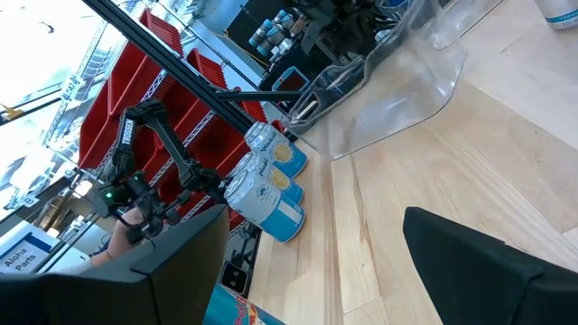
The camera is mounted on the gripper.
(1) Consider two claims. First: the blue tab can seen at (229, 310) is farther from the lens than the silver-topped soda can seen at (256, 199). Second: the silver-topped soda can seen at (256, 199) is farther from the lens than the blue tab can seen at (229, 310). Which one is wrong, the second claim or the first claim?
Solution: the first claim
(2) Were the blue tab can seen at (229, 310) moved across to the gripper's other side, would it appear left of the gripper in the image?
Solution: no
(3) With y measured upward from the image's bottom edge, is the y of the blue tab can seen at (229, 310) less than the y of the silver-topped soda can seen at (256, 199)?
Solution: yes
